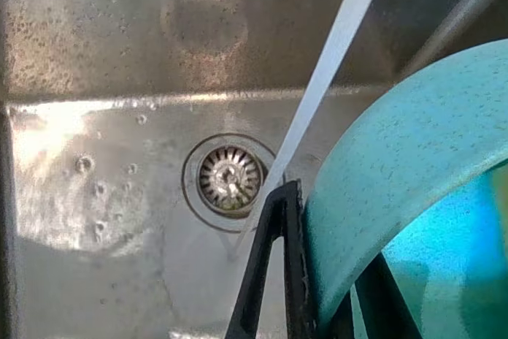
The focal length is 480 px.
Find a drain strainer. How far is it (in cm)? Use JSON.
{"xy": [228, 161], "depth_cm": 49.5}
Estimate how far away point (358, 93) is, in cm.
53.4
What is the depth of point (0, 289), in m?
0.42
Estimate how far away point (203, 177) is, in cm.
48.5
